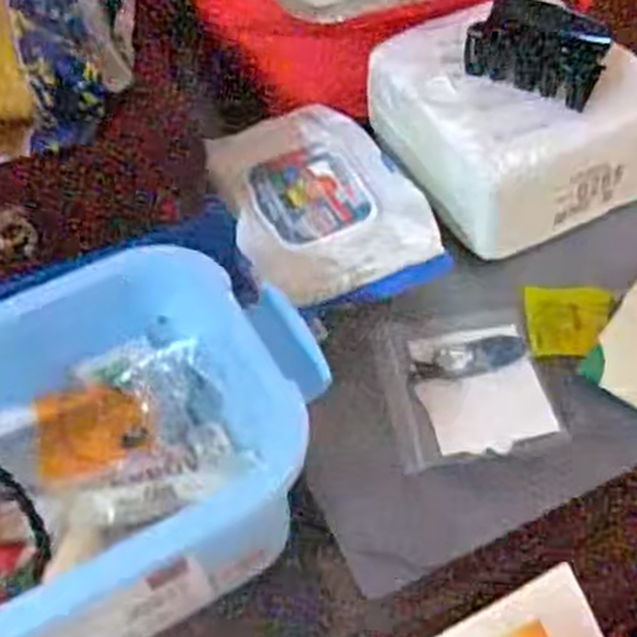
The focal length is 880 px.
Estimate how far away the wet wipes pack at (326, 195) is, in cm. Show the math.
Endpoints: (309, 105), (388, 294)
Real size ≈ 12.5 cm
Apparent size = √((388 − 309)² + (294 − 105)²) = 205 px
Depth = focal length × real size ÷ apparent size = 880 × 12.5 ÷ 205 = 53.7 cm
